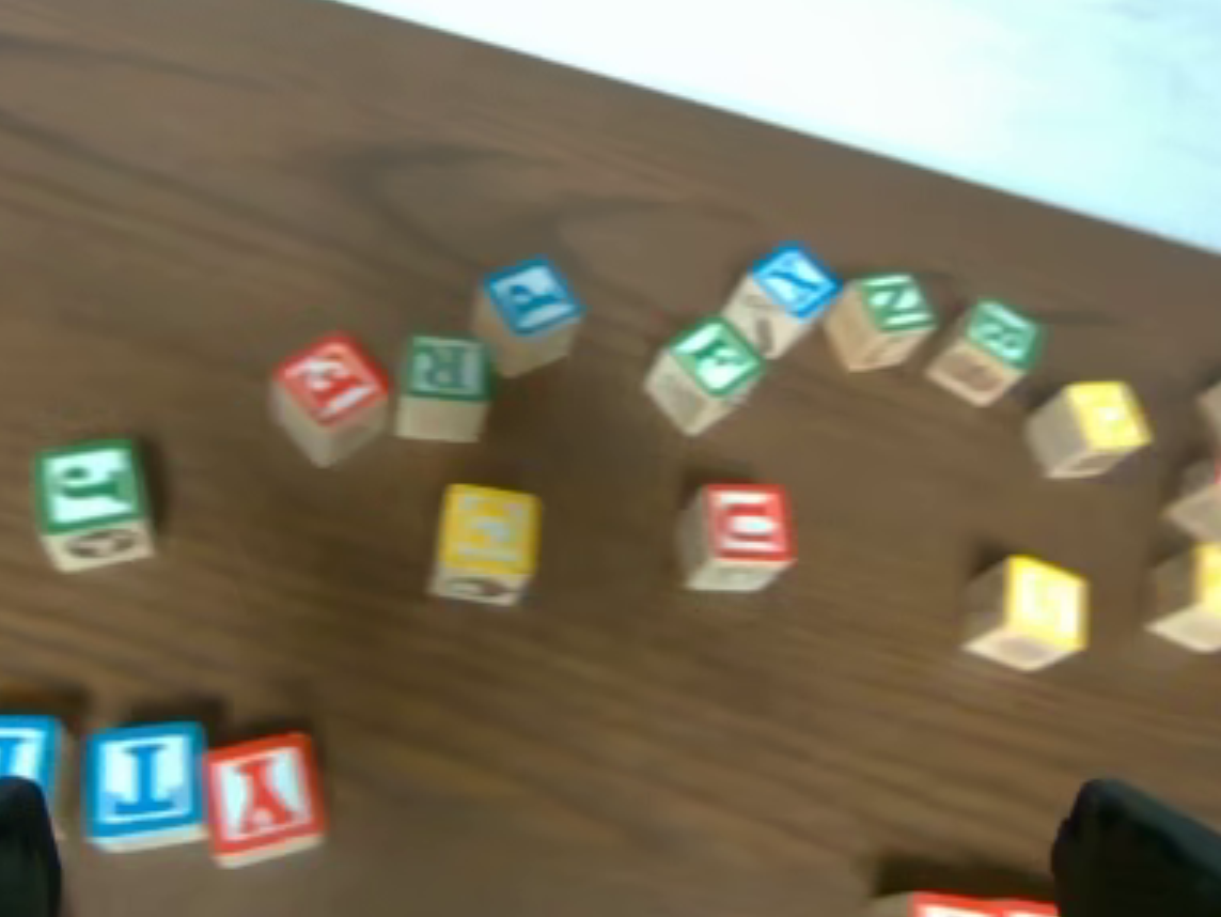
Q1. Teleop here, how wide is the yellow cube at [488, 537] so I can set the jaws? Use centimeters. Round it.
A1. 3 cm

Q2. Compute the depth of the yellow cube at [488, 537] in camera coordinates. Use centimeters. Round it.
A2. 35 cm

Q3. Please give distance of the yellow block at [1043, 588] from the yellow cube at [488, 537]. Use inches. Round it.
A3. 8 in

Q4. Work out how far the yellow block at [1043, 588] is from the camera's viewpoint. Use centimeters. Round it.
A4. 39 cm

